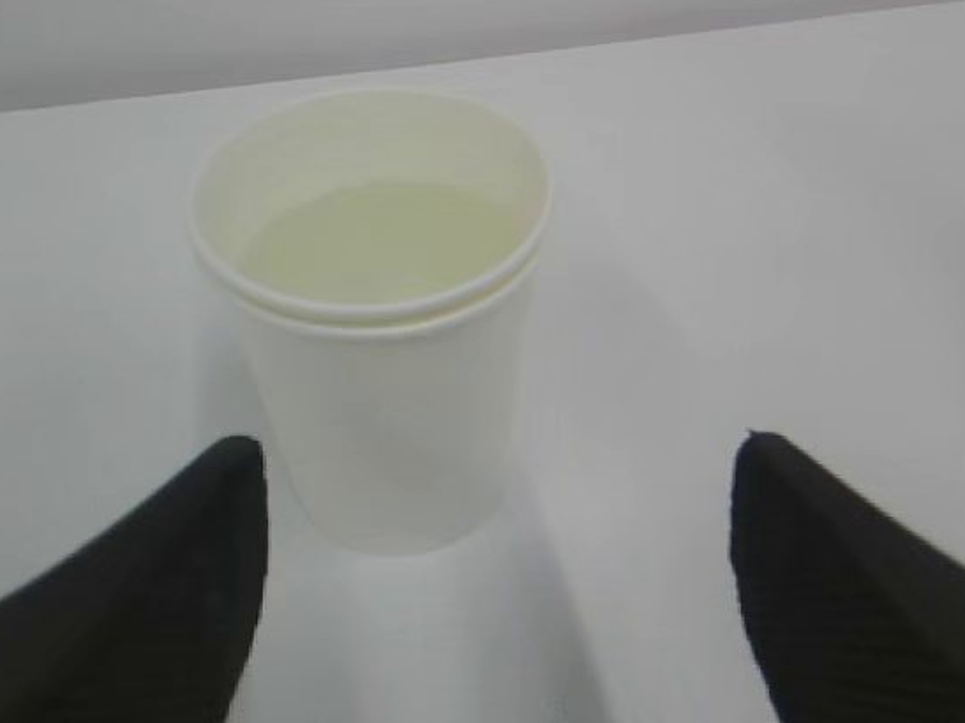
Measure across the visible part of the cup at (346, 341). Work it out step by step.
Physical span ≈ 10.5 cm
Opposite edges: (316, 527), (389, 90)
Span in the image = √((389 - 316)² + (527 - 90)²) = 443 px
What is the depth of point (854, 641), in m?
0.080
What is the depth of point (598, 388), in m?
0.252
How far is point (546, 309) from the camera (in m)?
0.279
